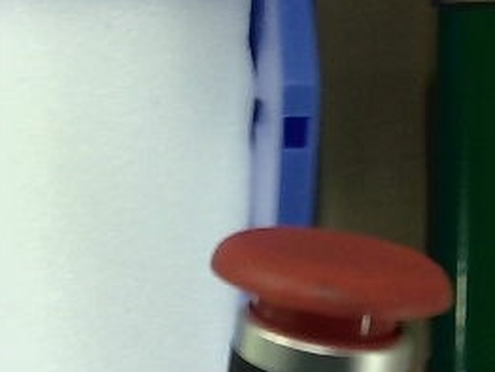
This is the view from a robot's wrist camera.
Query: What is the depth value of the red-capped button seen at column 327, row 286? No need to be exact. Answer in a sentence.
Result: It's 0.15 meters away.
Query: Can u tell how long the red-capped button seen at column 327, row 286 is
No need to be exact. Tell me briefly.
Result: around 0.04 meters
